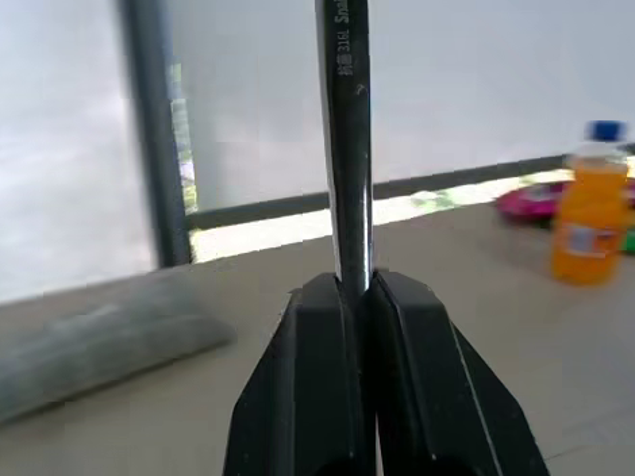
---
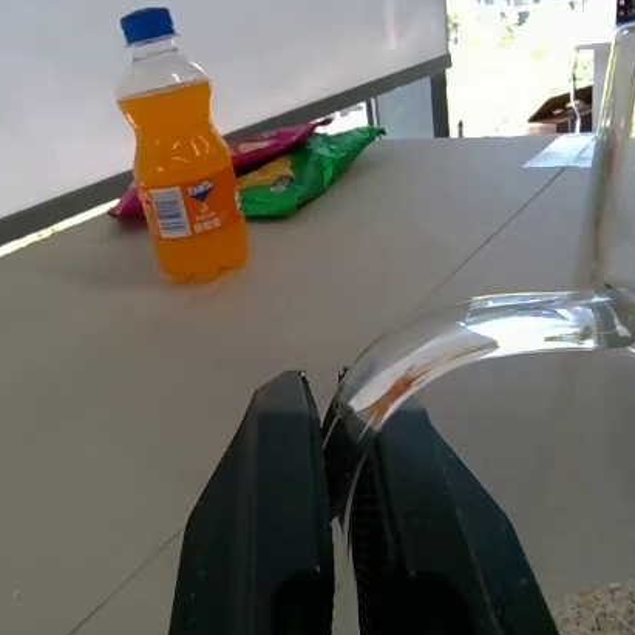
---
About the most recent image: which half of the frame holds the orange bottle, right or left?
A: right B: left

B: left

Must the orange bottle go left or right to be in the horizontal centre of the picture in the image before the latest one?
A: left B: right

A: left

